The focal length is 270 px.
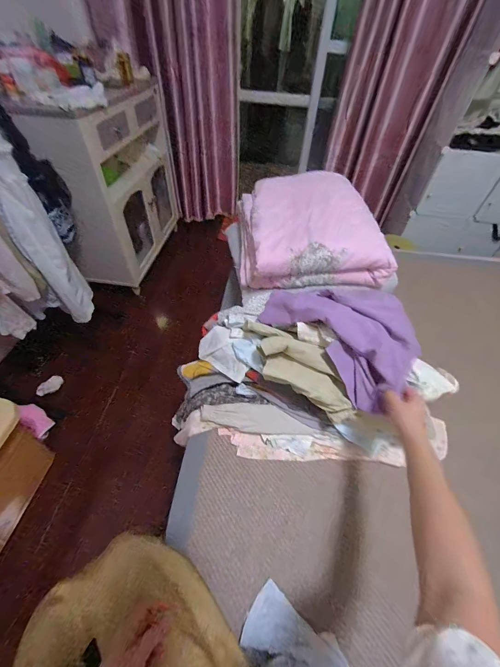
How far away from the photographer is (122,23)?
62.66 inches

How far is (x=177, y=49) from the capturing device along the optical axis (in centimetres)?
164.8

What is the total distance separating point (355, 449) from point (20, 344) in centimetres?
132.9

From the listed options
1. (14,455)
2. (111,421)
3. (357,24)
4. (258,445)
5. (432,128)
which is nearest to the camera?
(258,445)

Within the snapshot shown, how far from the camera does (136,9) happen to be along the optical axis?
161.2 cm

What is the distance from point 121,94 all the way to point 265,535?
196.8 centimetres

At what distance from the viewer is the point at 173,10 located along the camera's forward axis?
1558 mm

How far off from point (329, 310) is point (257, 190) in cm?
62.1

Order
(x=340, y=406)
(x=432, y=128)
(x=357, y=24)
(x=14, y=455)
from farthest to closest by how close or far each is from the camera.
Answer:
(x=432, y=128) > (x=357, y=24) > (x=14, y=455) > (x=340, y=406)

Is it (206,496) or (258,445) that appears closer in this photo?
(206,496)

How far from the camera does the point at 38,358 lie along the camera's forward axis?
48.56 inches

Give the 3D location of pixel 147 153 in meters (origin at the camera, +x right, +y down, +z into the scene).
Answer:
(-0.647, -1.139, 1.710)

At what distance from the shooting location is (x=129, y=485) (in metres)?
1.119

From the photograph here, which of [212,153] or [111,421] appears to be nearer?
[111,421]

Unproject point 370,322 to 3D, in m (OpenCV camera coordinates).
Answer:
(0.261, -0.024, 0.585)

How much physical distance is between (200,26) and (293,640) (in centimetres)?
263.9

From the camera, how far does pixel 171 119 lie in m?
1.886

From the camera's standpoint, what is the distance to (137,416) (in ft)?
4.670

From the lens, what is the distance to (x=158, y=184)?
1.910 m

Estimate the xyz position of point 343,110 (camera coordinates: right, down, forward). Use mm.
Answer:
(625, -1489, 1807)

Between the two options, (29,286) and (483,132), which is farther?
(483,132)

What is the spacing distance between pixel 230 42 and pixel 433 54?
1.198 meters

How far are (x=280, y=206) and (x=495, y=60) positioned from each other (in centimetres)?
145.2
